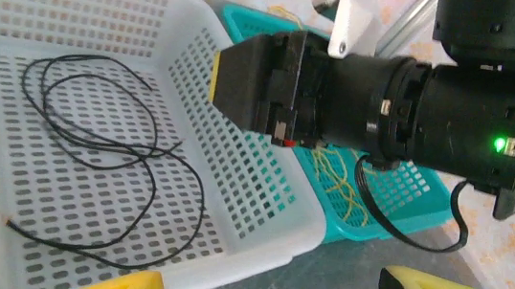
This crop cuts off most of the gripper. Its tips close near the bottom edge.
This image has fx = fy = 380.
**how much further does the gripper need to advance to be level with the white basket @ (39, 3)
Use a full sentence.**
Along the gripper's pointing direction, the white basket @ (39, 3) lies ahead of the fingertips by 333mm.

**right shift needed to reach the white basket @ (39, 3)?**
No

